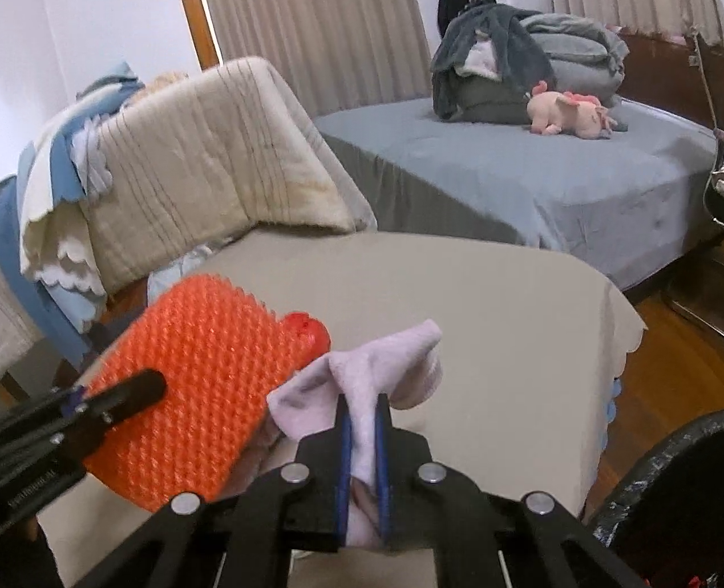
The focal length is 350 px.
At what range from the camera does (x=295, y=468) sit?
0.078 m

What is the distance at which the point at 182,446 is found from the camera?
0.149 meters

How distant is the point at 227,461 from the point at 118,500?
19.6 centimetres

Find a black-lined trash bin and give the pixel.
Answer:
(714, 489)

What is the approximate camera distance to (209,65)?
1833mm

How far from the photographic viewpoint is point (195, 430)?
0.157m

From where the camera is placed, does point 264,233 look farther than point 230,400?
Yes

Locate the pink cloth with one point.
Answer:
[389, 369]

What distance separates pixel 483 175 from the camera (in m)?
0.700

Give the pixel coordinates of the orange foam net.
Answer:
(201, 398)

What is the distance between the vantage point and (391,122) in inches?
55.29

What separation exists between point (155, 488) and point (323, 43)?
2.590m

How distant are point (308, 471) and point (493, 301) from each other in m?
0.291

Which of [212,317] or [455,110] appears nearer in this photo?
[212,317]

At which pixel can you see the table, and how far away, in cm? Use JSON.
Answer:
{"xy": [503, 347], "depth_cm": 28.1}

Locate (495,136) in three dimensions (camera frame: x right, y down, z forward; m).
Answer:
(0.420, -0.507, 0.976)

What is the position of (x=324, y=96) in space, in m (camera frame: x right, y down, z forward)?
(-0.258, -1.398, 2.182)

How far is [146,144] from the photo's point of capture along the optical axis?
1.373 feet

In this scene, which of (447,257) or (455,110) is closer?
(447,257)

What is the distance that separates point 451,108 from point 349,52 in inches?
50.35

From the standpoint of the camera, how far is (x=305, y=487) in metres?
0.072
